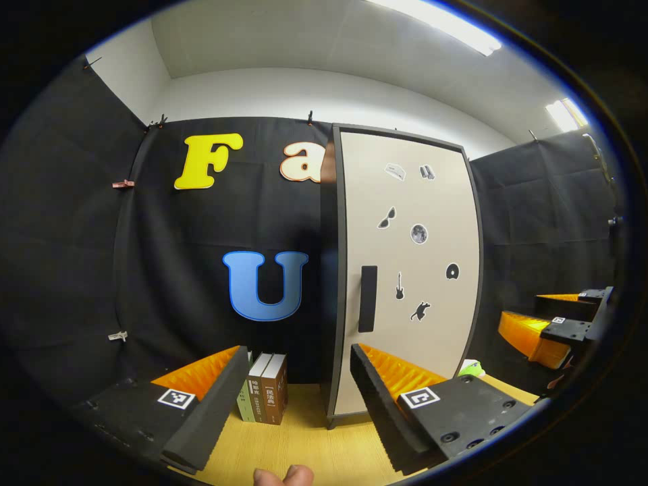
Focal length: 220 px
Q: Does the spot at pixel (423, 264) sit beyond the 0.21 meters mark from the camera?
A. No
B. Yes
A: B
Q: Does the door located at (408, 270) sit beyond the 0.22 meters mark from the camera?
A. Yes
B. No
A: A
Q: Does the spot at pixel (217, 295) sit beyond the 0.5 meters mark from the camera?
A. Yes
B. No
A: A
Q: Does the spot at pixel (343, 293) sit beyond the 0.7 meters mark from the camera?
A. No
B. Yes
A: A
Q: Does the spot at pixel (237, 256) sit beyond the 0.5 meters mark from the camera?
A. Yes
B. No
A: A
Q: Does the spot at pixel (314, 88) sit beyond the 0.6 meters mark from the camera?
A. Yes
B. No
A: A
